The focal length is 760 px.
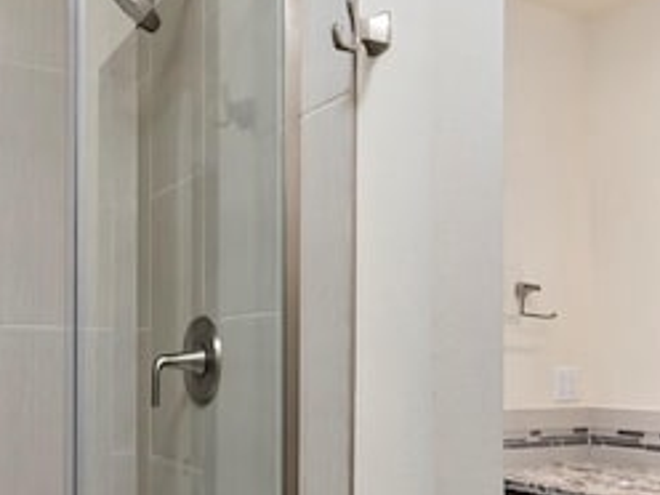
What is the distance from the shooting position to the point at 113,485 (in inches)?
40.1

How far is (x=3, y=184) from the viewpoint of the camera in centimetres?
162

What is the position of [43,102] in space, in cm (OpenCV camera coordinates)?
(-64, -32, 171)

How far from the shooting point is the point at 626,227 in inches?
109

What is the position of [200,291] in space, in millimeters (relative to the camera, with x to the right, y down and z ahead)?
(-195, 69, 1122)

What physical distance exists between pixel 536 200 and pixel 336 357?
1.93 m

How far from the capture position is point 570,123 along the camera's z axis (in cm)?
295

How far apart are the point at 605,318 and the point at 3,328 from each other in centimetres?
205

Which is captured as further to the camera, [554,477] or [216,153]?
[554,477]

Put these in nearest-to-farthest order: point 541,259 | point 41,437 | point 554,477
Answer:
point 41,437, point 554,477, point 541,259

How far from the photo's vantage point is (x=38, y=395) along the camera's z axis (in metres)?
1.60

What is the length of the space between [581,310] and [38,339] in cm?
196

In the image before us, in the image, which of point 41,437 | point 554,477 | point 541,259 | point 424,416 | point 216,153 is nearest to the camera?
point 424,416

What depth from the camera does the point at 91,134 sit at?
1.05 meters

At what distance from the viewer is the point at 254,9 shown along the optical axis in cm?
117

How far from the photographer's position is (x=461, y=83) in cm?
98

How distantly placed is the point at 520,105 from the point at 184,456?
6.84 ft

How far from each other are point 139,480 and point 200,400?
0.48 ft

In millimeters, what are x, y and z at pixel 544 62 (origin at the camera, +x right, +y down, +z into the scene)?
(731, -621, 2906)

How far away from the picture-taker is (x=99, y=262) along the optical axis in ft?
3.41

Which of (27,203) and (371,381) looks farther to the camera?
(27,203)

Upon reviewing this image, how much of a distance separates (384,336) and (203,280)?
300 millimetres

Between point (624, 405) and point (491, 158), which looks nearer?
point (491, 158)
